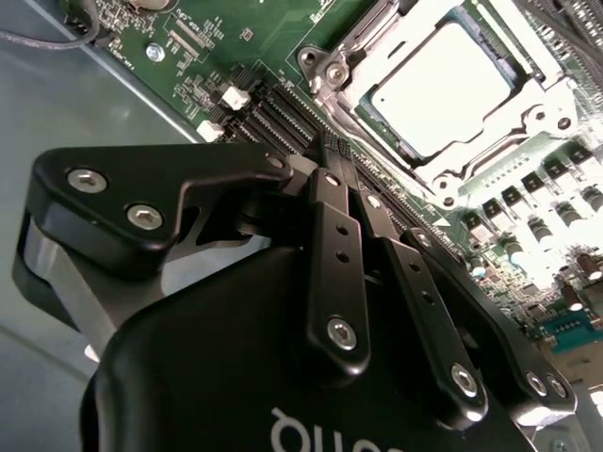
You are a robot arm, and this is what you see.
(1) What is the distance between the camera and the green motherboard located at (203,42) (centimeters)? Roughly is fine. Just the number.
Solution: 16
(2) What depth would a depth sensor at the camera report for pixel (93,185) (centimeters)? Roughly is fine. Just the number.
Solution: 7
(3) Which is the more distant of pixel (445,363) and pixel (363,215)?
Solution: pixel (363,215)
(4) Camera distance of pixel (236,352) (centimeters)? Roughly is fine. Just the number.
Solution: 6
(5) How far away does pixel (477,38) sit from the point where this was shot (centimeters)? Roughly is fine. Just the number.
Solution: 14
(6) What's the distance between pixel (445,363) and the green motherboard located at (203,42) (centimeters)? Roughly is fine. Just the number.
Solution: 16
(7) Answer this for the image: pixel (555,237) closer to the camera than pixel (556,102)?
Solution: no
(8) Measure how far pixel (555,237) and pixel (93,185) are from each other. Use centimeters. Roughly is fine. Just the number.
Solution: 20
